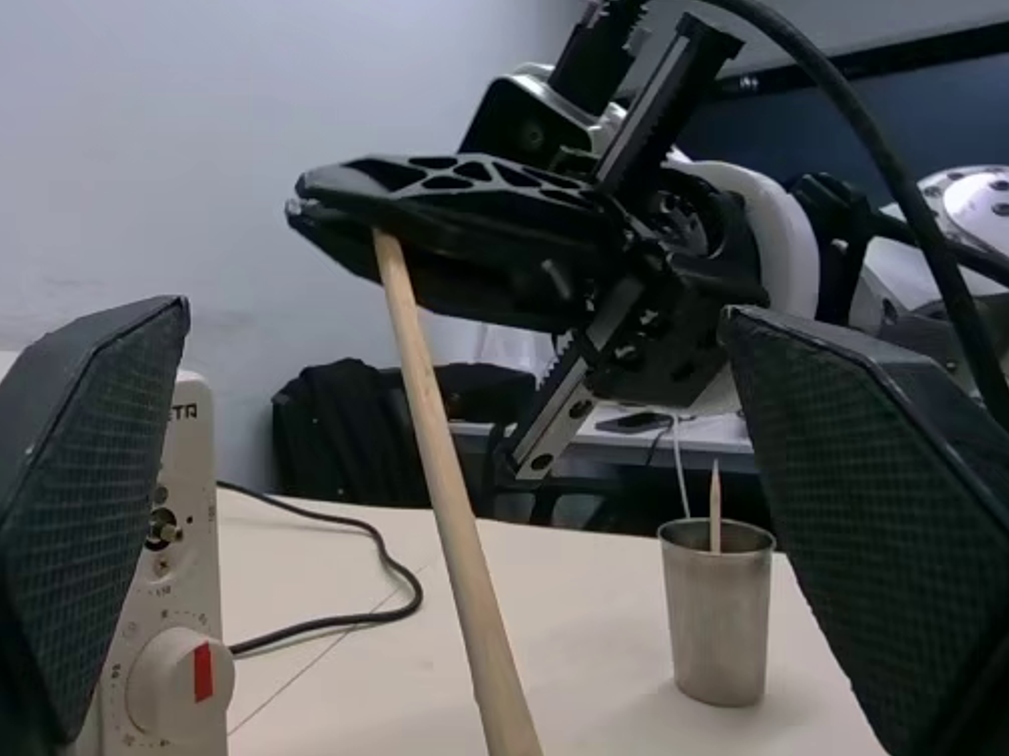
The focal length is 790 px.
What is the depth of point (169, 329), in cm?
9.6
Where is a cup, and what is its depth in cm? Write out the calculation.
Location: (715, 614)
Edge pixels: (716, 554), (716, 704)
Size in pixels = 704 − 554 = 150 px
Physical size ≈ 8.1 cm
Depth = focal length × physical size / size in pixels = 790 × 8.1 / 150 = 42.7 cm
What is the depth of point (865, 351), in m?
0.078
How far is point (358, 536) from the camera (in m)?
0.701
